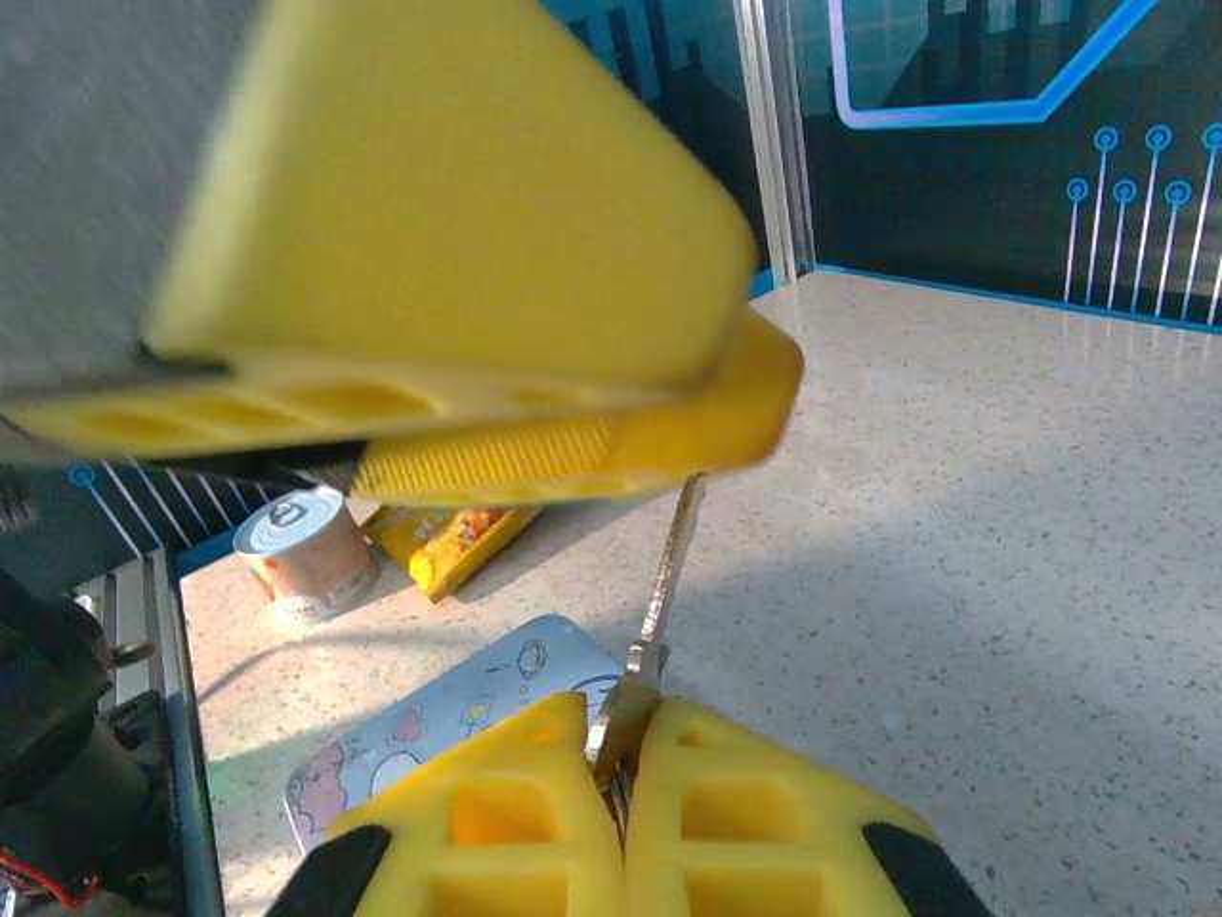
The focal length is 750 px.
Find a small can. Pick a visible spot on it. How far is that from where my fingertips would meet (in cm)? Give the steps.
Where the fingertips would meet: at (624, 744), depth ~ 9.3 cm
Small can: at (306, 551), depth ~ 47.5 cm
Ahead = object depth - fingertip depth = 47.5 - 9.3 = 38.2 cm
Right of the fingertips ~ -19.7 cm
Down from the fingertips ~ 2.0 cm
Total distance = sqrt(ahead**2 + right**2 + down**2) = sqrt(38.2**2 + (-19.7)**2 + 2.0**2) = 43.0 cm
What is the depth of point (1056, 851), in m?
0.268
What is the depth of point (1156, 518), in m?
0.395
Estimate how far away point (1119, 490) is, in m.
0.420
